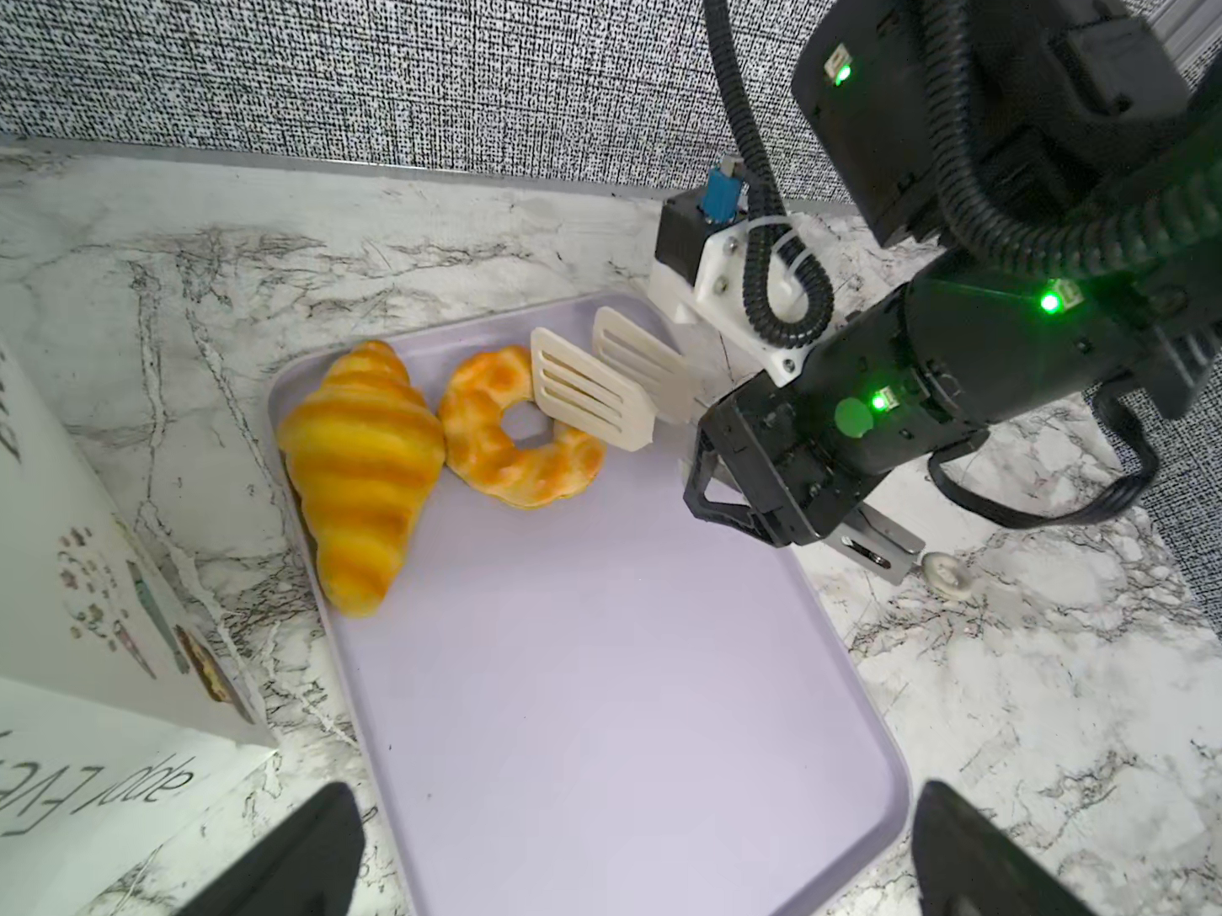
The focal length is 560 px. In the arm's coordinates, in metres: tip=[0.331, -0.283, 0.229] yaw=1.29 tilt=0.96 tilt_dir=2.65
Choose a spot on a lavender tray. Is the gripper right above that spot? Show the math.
Lavender tray: pixel (643, 782)
Going straight down, the gripper lands at: (500, 804)
Gap right in the image ≈ 0.074 m
Gap up in the image ≈ 0.009 m
Image right, in the arm's axes = (cos(yaw), sin(yaw)) = (cos(1.29), sin(1.29)) = (0.277, 0.961)
Image up, in the arm's axes = (-sin(yaw), cos(yaw)) = (-0.961, 0.277)
Move = gap right × image right + gap up × image up = 0.074 × (0.277, 0.961) + 0.009 × (-0.961, 0.277) = (0.012, 0.074) m
Target = tip + move = (0.331, -0.283) + (0.012, 0.074) = (0.343, -0.209) m
Length of the move = √(0.012² + 0.074²) = 0.075 m
Lined up (within 0.02 m)? 0.075 ≥ 0.02, so no
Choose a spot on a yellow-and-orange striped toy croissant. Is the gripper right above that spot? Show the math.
Yellow-and-orange striped toy croissant: pixel (363, 434)
Going straight down, the gripper lands at: (500, 804)
Gap right in the image ≈ -0.088 m
Gap up in the image ≈ 0.157 m
Image right, in the arm's axes = (cos(yaw), sin(yaw)) = (cos(1.29), sin(1.29)) = (0.277, 0.961)
Image up, in the arm's axes = (-sin(yaw), cos(yaw)) = (-0.961, 0.277)
Move = gap right × image right + gap up × image up = -0.088 × (0.277, 0.961) + 0.157 × (-0.961, 0.277) = (-0.175, -0.041) m
Target = tip + move = (0.331, -0.283) + (-0.175, -0.041) = (0.156, -0.324) m
Length of the move = √((-0.175)² + (-0.041)²) = 0.180 m
Lined up (within 0.02 m)? 0.180 ≥ 0.02, so no
